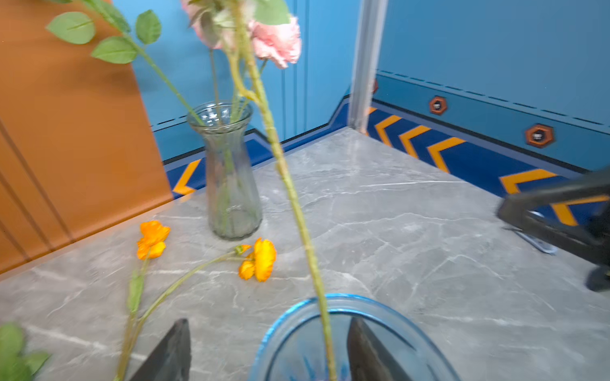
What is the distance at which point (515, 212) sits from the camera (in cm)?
18.0

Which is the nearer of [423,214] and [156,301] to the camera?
[156,301]

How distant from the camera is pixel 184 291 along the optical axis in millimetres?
409

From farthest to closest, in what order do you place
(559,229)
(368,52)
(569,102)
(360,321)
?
1. (368,52)
2. (569,102)
3. (559,229)
4. (360,321)

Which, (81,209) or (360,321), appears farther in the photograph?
(81,209)

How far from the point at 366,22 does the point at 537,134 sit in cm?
45.0

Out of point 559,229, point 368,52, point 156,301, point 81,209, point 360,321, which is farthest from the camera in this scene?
point 368,52

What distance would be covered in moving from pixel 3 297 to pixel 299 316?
0.531m

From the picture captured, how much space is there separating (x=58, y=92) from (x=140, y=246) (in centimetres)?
26.4

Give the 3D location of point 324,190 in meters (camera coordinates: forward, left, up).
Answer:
(0.605, -0.038, 0.000)

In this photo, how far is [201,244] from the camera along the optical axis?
0.480 metres

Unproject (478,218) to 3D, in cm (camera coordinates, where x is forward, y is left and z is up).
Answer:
(55.2, -31.7, -4.7)

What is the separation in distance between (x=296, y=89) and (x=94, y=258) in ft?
1.854

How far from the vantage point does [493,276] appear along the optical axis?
45.7cm

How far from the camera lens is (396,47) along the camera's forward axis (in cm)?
72.1

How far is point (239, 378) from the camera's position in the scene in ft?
1.078

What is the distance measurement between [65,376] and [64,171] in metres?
0.302

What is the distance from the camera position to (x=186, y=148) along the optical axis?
0.568 m

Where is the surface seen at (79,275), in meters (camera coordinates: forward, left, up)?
(0.415, 0.379, -0.135)

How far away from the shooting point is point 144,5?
40.4 centimetres

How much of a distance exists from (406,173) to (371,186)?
10.2cm

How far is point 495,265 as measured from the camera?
473mm

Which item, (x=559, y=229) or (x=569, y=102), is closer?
(x=559, y=229)
